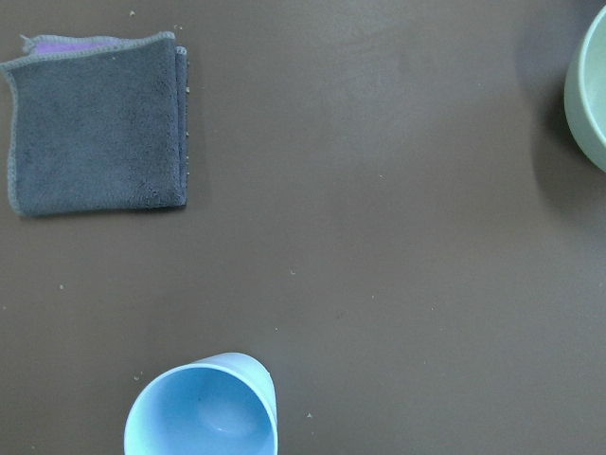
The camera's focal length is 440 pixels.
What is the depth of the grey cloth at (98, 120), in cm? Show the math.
Real size: about 12.6 cm
Endpoints: (11, 127), (184, 115)
Size in the image = sqrt((184 - 11)^2 + (127 - 115)^2) = 173 px
Depth = focal length * real size / size in the image = 440 * 12.6 / 173 = 32.0 cm
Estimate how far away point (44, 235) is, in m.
0.317
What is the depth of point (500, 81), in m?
0.311
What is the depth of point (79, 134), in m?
0.313
